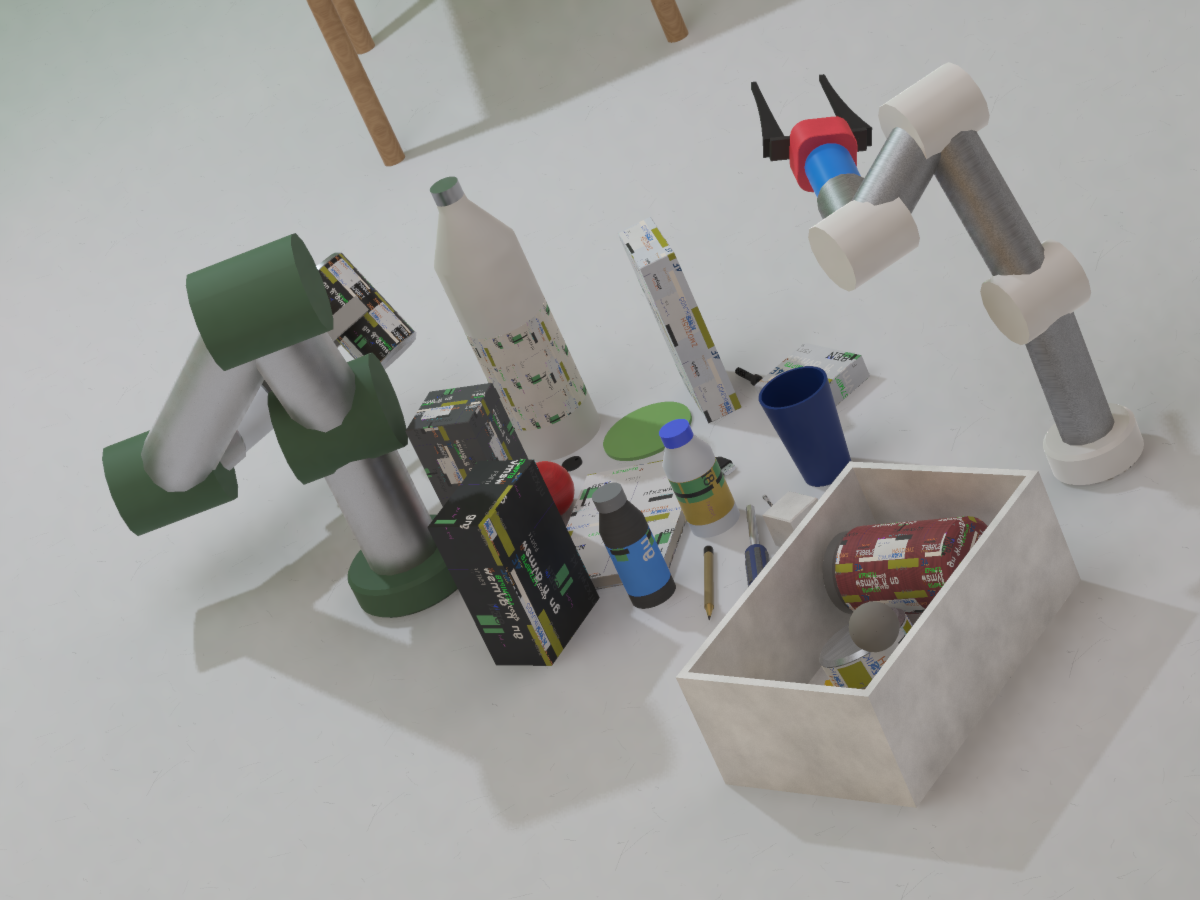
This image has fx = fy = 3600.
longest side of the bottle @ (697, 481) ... 12cm
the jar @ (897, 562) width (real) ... 8cm
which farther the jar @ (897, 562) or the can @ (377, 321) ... the can
